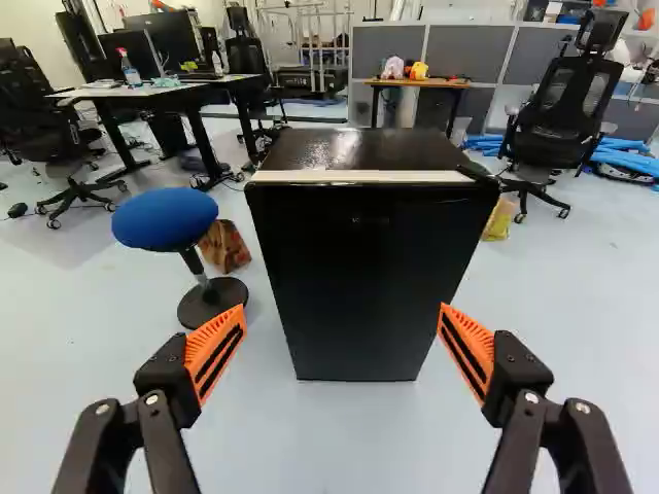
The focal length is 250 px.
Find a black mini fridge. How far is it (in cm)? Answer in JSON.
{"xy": [354, 283], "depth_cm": 58.5}
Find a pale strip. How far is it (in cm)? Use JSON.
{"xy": [360, 177], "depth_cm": 47.0}
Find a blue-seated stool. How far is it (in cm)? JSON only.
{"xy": [164, 219], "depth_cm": 75.3}
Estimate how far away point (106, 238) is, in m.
1.663
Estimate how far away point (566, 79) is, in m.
1.347
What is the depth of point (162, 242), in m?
0.741
